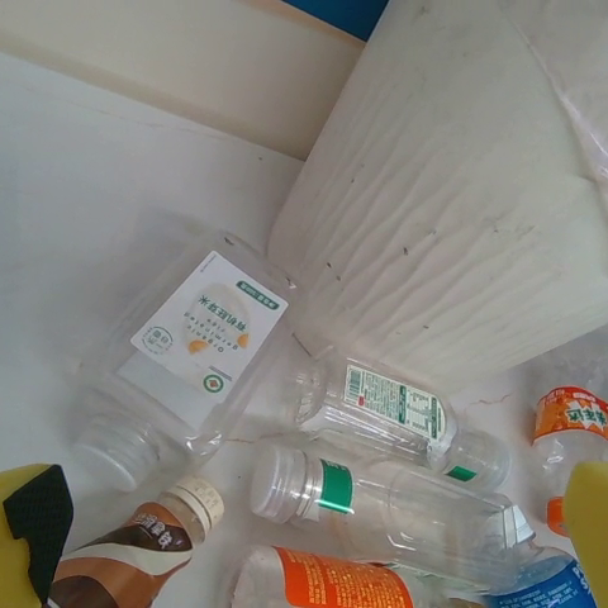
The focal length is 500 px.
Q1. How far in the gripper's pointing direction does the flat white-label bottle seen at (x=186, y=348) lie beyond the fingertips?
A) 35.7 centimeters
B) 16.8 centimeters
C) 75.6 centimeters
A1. B

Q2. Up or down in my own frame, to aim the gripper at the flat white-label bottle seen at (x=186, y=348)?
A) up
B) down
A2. B

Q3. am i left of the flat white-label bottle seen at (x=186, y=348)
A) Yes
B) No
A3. B

